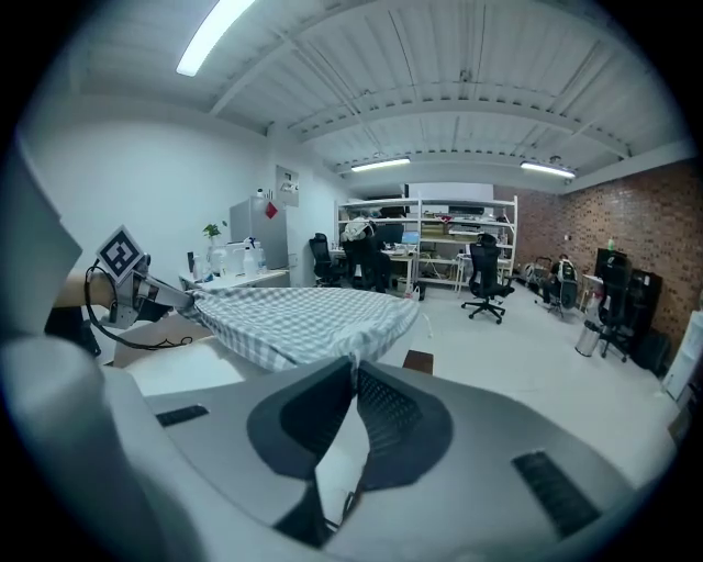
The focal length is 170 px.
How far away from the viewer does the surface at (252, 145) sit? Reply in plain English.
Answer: Looking through the camera, the surface at (252, 145) is about 1.673 m away.
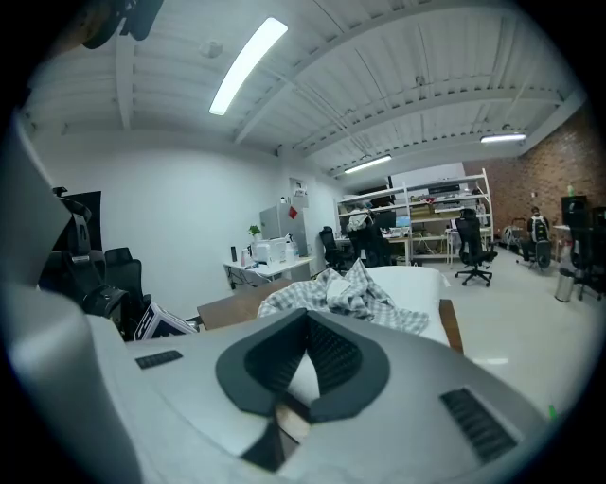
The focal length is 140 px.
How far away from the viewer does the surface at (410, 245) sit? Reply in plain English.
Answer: Looking through the camera, the surface at (410, 245) is about 2.712 m away.
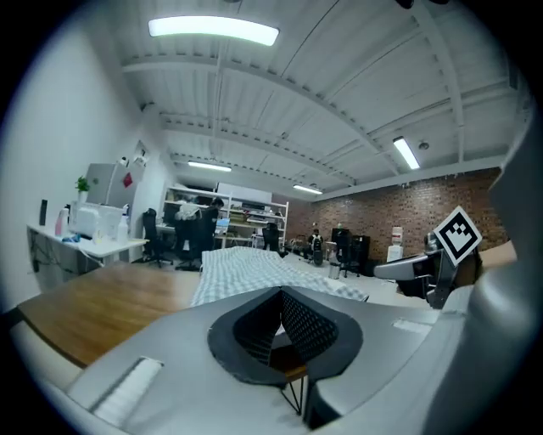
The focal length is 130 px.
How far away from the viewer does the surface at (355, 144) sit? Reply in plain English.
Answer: Looking through the camera, the surface at (355, 144) is about 2.095 m away.
